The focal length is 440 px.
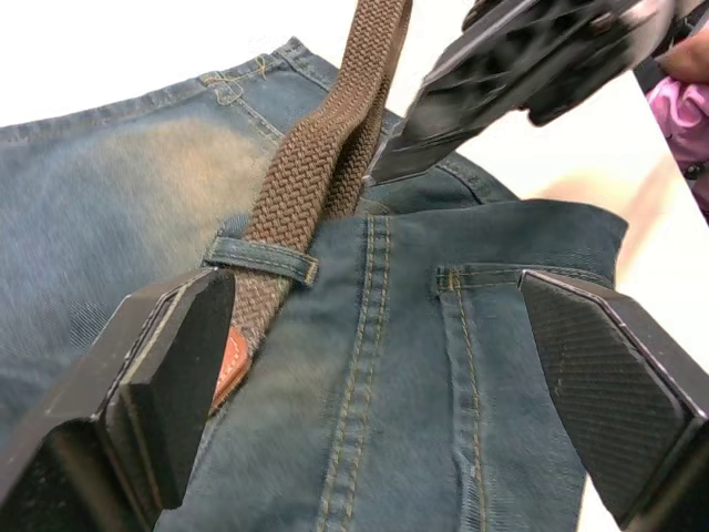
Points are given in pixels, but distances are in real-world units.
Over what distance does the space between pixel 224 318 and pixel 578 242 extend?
18.8 centimetres

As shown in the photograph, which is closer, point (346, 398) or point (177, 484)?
point (177, 484)

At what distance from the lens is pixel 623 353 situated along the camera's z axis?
0.067m

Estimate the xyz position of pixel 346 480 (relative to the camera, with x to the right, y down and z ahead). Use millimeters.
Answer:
(-3, 79, 159)

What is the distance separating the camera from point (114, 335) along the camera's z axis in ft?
0.215

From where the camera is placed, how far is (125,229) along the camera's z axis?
0.179 metres

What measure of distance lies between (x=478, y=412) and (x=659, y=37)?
15.1 cm

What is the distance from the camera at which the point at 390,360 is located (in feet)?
0.602

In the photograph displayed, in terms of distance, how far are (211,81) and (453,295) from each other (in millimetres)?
176

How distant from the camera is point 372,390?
17.7cm

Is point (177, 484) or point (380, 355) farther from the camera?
point (380, 355)

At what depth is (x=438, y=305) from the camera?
0.197 m

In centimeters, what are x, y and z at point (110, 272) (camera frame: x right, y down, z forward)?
(-9.5, 0.3, 16.9)

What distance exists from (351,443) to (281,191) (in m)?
0.111

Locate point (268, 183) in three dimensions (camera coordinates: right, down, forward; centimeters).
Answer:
(-3.9, -3.8, 20.0)

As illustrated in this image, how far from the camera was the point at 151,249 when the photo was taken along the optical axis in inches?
6.97

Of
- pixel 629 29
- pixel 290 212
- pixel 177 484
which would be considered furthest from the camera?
pixel 290 212

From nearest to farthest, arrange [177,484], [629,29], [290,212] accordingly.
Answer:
[177,484] < [629,29] < [290,212]

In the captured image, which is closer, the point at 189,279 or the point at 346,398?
the point at 189,279

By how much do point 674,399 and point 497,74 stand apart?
0.116 meters

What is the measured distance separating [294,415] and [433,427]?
2.17 inches

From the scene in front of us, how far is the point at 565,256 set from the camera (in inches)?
8.30

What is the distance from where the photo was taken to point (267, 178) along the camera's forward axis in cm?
20.2
